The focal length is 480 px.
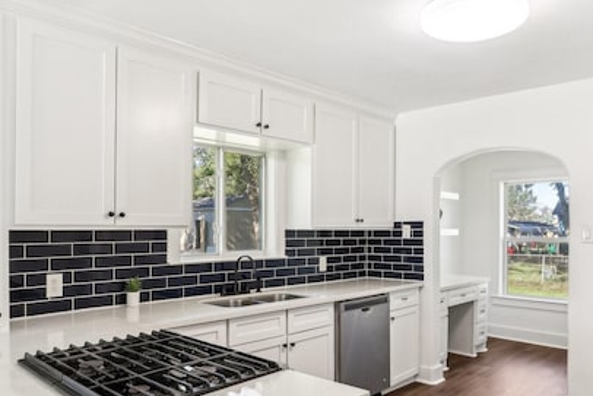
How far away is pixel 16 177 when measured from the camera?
223cm

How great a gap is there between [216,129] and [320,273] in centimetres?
169

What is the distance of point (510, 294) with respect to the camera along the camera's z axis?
5.55 metres

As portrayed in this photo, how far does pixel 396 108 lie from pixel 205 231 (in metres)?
1.96

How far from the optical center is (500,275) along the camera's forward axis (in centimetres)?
558

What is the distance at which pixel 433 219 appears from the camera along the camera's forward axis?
403 cm

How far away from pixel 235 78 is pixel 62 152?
3.81 feet

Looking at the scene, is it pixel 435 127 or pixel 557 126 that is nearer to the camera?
pixel 557 126

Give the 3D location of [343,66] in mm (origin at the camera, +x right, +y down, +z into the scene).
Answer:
(314, -843, 3090)

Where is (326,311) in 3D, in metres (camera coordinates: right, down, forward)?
(0.21, 0.79, 3.27)

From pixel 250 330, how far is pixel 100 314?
81cm

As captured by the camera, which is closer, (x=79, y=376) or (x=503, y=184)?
(x=79, y=376)

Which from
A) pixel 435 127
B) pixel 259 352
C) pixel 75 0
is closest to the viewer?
pixel 75 0

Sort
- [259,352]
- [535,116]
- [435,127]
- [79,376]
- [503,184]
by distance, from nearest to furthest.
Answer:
[79,376]
[259,352]
[535,116]
[435,127]
[503,184]

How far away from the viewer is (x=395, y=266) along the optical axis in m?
4.26

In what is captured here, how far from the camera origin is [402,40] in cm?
261

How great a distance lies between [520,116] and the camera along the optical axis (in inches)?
137

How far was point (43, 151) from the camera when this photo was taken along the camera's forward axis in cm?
230

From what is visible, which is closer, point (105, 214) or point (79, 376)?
point (79, 376)

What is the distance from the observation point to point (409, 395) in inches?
146

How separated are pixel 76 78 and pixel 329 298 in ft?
6.49

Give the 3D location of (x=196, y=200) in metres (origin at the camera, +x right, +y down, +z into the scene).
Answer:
(-0.69, 0.03, 3.43)

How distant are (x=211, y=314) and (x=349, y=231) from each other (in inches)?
82.6
